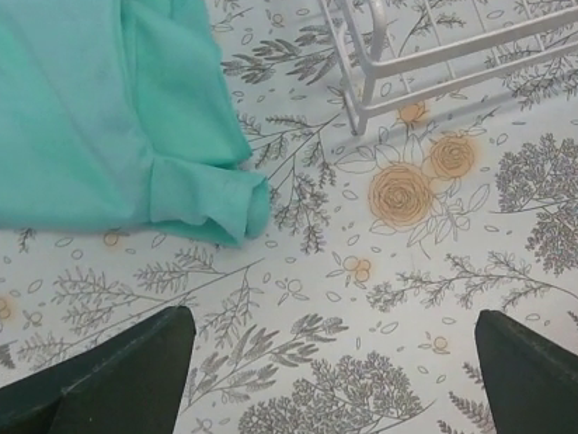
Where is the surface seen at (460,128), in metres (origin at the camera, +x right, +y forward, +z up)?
(0.108, 0.340, 0.055)

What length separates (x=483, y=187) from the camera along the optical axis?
333mm

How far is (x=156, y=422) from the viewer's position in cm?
12.3

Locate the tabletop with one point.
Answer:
(574,193)

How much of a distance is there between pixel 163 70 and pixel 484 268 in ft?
0.716

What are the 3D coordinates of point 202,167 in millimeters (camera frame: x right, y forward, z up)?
(-46, 306, 26)

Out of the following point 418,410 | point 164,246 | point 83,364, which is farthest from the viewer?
point 164,246

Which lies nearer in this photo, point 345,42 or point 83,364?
point 83,364

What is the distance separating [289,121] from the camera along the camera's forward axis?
349 millimetres

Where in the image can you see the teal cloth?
(28, 80)

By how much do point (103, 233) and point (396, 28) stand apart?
0.734 ft

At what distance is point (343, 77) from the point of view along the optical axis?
0.350m

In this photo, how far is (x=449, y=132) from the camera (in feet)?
1.115

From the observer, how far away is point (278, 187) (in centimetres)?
34.3

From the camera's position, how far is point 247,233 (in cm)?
33.6

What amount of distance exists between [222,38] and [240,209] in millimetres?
128

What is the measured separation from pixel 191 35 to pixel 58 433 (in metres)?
0.255

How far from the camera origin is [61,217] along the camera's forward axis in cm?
32.9

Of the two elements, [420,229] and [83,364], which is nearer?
[83,364]
